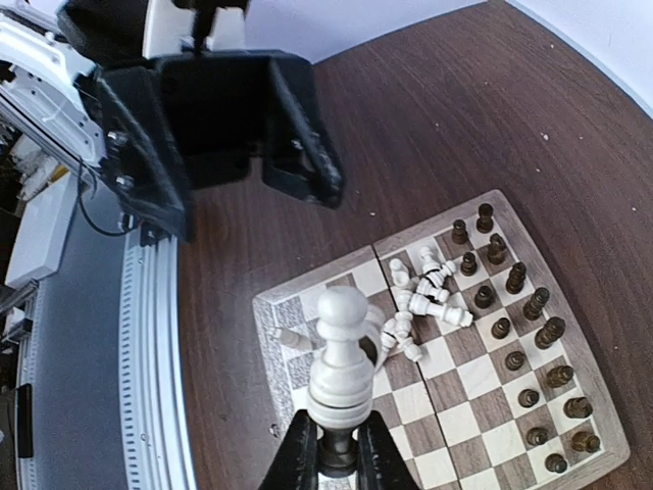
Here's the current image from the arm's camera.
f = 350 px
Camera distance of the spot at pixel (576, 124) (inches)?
13.5 in

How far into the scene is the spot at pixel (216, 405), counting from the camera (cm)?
35.0 cm

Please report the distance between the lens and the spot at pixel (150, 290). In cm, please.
46.8 cm

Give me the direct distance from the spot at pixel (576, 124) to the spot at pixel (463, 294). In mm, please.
279 mm

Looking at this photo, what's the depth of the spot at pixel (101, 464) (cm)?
35.7 cm

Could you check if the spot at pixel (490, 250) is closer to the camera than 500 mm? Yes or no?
yes

